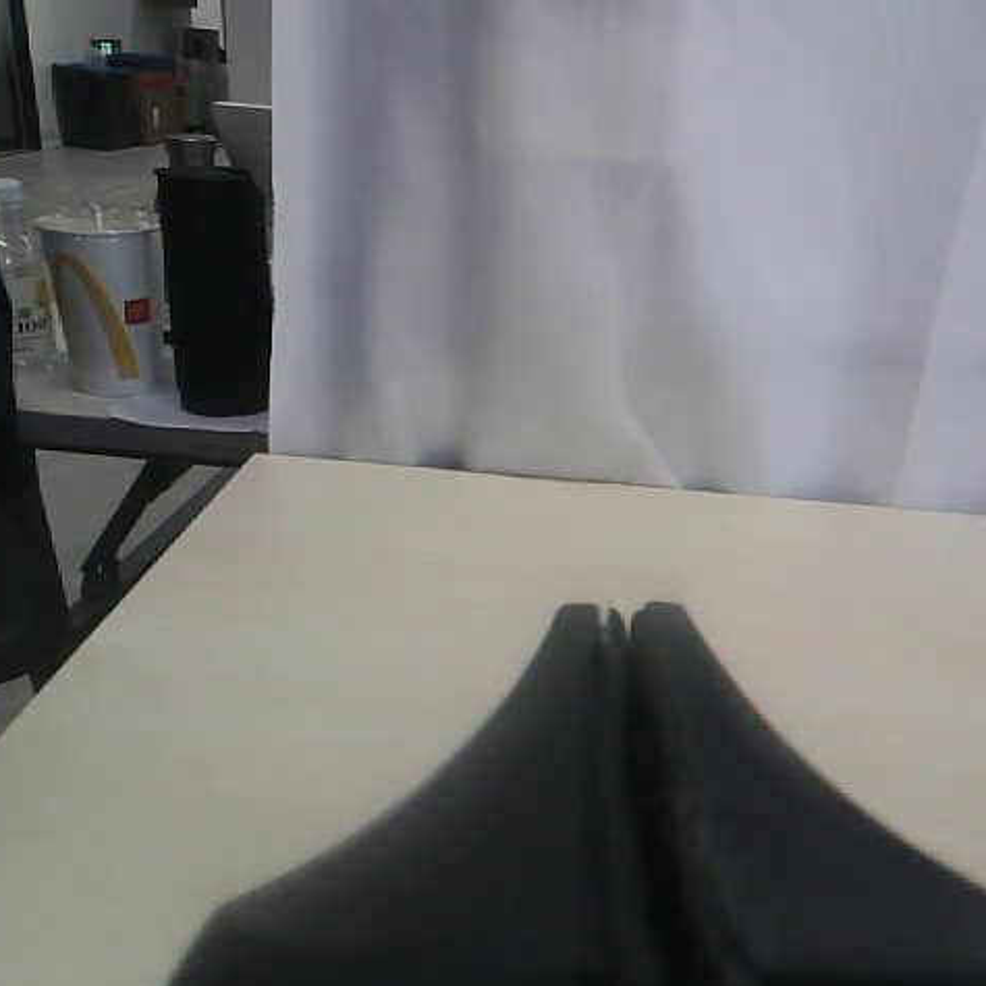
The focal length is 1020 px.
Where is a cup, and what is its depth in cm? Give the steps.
Pixel: (100, 248)
Opposite edges: (94, 208), (120, 395)
Apparent size = √((120 - 94)² + (395 - 208)²) = 189 px
Real size ≈ 14.6 cm
Distance = focal length × real size / apparent size = 1020 × 14.6 / 189 = 78.8 cm
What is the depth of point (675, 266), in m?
0.65
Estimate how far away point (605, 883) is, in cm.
6.4
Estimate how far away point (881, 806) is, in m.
0.43
